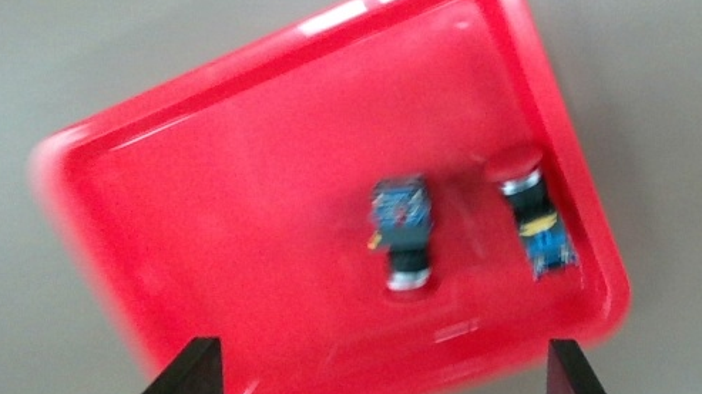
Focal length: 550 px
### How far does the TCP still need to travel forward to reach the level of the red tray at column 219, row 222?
22 centimetres

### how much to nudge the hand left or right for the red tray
13 centimetres to the left

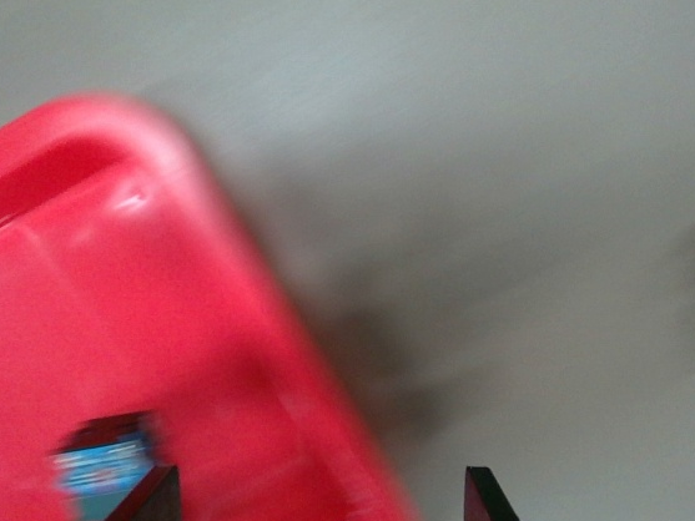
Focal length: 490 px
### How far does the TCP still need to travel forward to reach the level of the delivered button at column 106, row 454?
5 centimetres

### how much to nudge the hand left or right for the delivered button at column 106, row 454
10 centimetres to the left

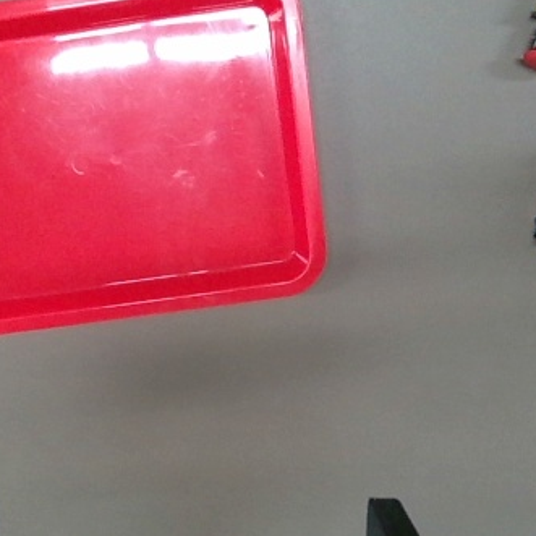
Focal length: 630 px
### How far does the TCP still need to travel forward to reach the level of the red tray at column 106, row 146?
38 centimetres

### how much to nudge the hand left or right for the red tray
9 centimetres to the left

